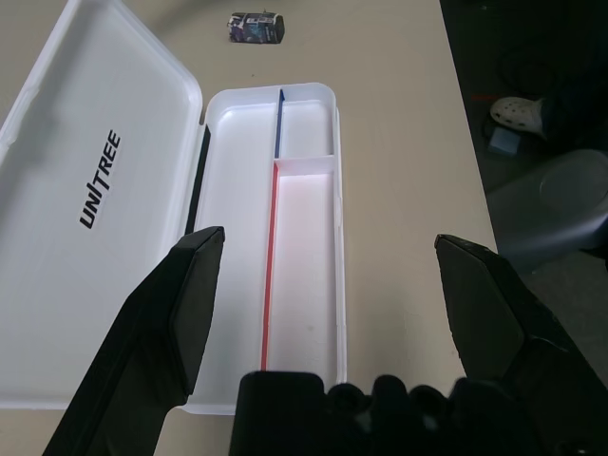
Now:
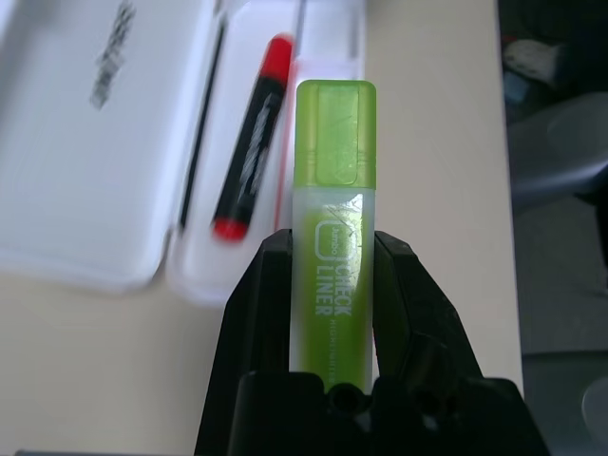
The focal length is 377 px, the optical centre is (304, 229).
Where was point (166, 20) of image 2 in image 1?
[152, 140]
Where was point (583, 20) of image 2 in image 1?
[559, 75]
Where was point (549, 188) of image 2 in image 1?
[552, 245]
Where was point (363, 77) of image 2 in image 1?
[343, 168]
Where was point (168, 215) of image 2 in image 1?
hidden
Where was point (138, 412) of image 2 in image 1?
out of view
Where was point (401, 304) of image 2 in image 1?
on the gripper
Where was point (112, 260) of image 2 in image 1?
hidden
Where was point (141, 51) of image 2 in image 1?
[128, 172]
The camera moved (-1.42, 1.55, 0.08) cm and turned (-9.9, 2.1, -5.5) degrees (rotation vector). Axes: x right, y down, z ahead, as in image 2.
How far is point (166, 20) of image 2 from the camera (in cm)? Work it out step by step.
Same point in image 1: (152, 140)
Lens distortion: small
With the camera's turn undone = (152, 140) rotated by (9.9, -2.1, 5.5) degrees = (139, 49)
Shift in y = 49 - 20 = 29 px
Pixels from centre = 49 - 229 = -180 px
Depth = (focal length · move down - pixels from centre · move ahead) / shift = (377 · 1.55 - (-180) · 0.08) / 29 = (584.35 - (-14.4)) / 29 = 598.75 / 29 = 20.6 cm
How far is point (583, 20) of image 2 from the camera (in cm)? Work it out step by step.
Same point in image 1: (559, 75)
Lens distortion: small
With the camera's turn undone = (559, 75) rotated by (9.9, -2.1, 5.5) degrees = (577, 25)
Shift in x = 577 - 583 = -6 px, too small to triangulate
Depth ≈ 120.4 cm
